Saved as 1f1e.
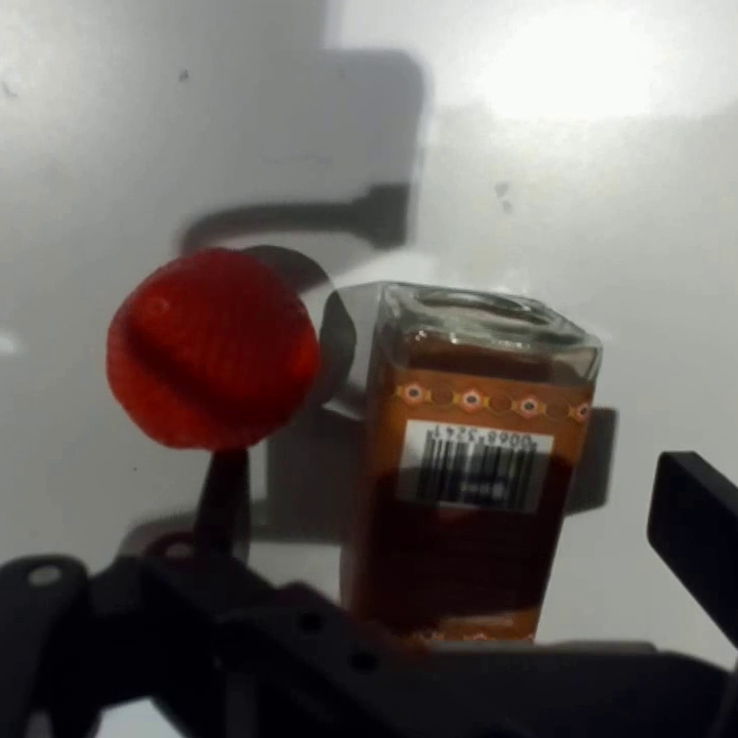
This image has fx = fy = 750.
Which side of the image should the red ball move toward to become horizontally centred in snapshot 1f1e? right
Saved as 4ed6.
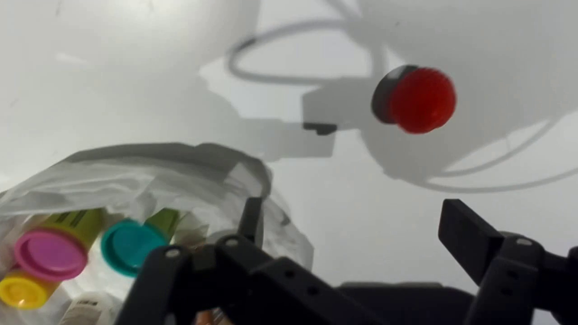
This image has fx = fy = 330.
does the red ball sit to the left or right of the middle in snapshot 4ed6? right
